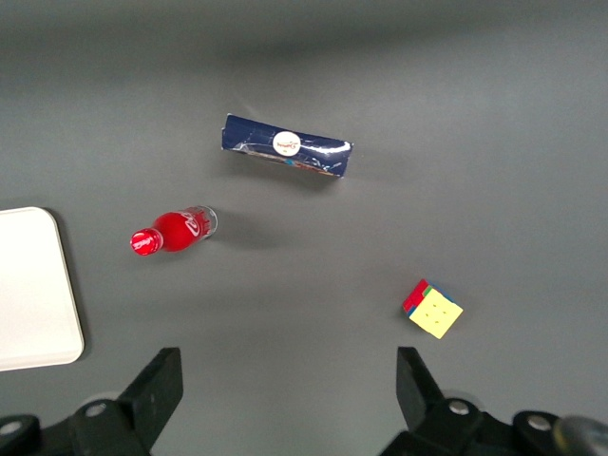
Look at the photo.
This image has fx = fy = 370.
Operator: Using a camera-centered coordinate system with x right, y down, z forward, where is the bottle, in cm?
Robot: (-16.4, 0.5, 44.7)
